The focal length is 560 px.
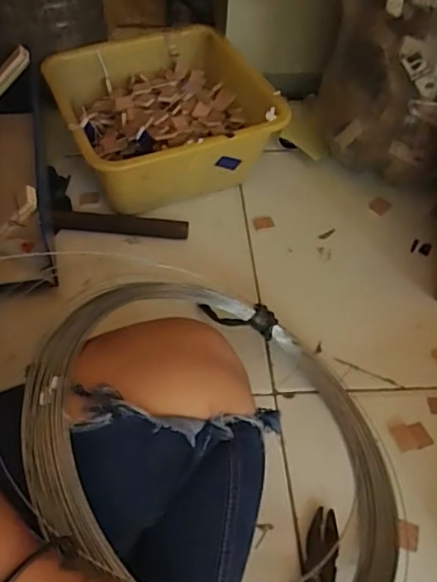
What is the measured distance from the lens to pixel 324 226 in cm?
76.0

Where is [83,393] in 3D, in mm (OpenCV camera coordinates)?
(-99, 75, 410)

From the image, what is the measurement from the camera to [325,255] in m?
0.74

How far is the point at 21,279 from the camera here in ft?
2.13

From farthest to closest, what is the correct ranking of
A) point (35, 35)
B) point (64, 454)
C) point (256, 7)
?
1. point (256, 7)
2. point (35, 35)
3. point (64, 454)

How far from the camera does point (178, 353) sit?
1.472 feet

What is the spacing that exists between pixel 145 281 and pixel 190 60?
42.8 centimetres

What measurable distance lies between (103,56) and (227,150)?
26.7cm

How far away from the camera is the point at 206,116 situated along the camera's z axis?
75.7 centimetres

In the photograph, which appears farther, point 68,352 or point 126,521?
point 68,352

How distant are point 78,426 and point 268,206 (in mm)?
462

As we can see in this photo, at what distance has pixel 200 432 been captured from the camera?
0.42 meters

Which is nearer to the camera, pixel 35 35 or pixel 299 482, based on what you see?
pixel 299 482

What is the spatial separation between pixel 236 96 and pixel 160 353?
1.573 ft

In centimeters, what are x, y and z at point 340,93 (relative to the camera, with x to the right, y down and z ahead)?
(17.3, -28.4, 81.0)

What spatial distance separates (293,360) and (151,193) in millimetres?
280

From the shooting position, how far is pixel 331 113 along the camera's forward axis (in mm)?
838

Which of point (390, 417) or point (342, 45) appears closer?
point (390, 417)

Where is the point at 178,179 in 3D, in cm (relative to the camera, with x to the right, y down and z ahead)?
(-5.3, -14.3, 71.5)

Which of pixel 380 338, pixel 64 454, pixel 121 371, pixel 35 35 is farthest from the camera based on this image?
pixel 35 35

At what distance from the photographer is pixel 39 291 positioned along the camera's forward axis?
655 mm

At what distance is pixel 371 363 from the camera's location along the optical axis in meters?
0.64

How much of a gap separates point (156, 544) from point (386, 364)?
340 mm
